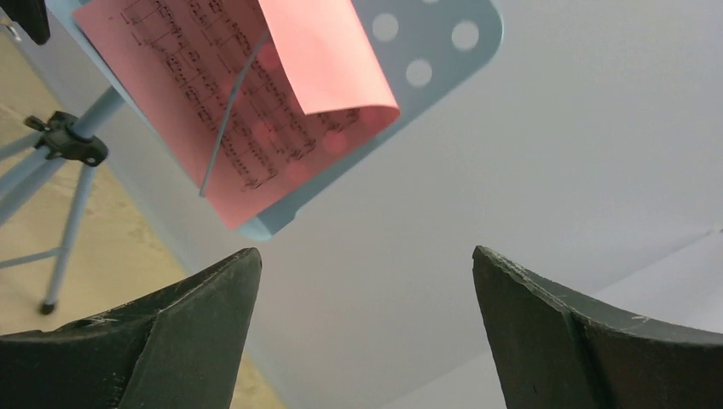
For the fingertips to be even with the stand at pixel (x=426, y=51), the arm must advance 19 cm.
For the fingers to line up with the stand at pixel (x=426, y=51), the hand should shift 5 cm right.
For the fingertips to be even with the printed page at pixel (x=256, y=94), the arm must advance 19 cm.
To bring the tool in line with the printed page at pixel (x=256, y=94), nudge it left.
